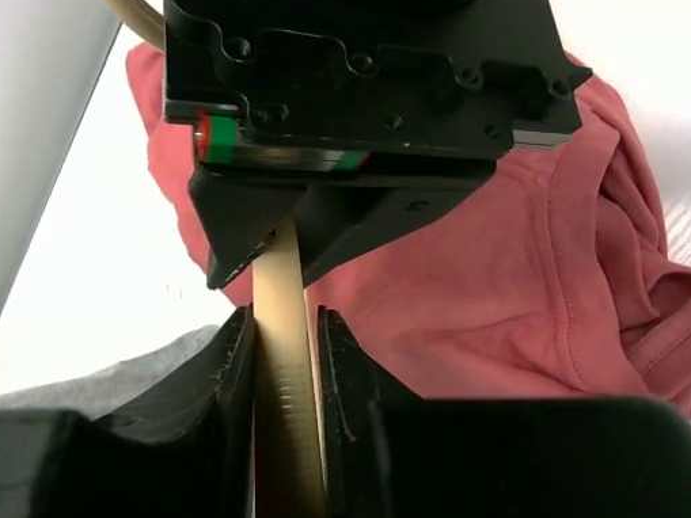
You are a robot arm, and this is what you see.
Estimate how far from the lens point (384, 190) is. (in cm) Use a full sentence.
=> Point (384, 190) appears at a camera distance of 11.6 centimeters.
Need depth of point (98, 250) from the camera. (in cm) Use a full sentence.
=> Point (98, 250) is at a depth of 51.0 centimeters.
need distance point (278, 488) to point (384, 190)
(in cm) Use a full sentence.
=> Going straight from point (278, 488) to point (384, 190) covers 6.4 centimeters.
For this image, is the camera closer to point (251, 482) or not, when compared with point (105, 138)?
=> yes
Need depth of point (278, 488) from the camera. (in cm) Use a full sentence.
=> Point (278, 488) is at a depth of 10.1 centimeters.
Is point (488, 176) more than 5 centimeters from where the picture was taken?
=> yes
